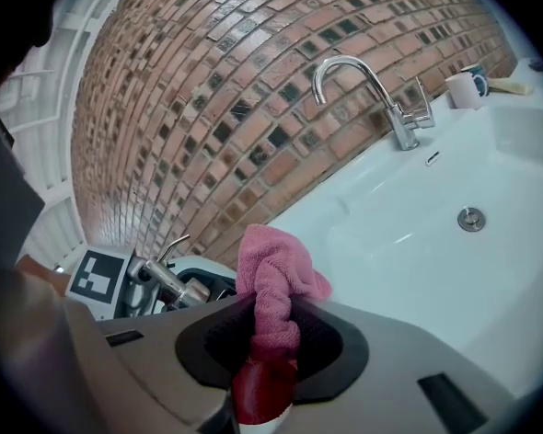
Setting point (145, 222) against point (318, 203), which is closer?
point (318, 203)

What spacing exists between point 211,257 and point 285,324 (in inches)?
24.64

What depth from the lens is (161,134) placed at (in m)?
0.383

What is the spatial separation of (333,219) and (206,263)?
27.9cm

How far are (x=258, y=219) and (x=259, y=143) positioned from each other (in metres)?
0.240

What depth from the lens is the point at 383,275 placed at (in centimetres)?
20.9

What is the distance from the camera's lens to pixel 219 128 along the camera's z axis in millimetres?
357

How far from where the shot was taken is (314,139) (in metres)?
0.335

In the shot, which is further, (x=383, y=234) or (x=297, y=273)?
(x=383, y=234)

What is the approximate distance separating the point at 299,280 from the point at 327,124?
0.381 m

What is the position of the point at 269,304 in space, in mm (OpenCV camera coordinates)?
(-2, 61, 86)

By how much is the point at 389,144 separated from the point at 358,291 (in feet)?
1.204

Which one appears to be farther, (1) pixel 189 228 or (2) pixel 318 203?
(1) pixel 189 228

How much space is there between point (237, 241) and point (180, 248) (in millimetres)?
349

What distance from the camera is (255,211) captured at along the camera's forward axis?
0.463m

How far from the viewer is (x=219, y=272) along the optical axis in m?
0.166

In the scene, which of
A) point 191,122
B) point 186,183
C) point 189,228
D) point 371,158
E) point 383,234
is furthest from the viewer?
point 189,228

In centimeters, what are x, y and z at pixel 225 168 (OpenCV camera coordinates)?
(-14.1, -15.0, 41.1)

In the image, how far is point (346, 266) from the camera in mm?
232

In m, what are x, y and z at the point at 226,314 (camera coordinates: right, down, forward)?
(-0.025, 0.055, 0.067)

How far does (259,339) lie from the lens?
2.97 inches

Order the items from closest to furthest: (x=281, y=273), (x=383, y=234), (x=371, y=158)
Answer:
1. (x=281, y=273)
2. (x=383, y=234)
3. (x=371, y=158)

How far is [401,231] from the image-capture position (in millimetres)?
218
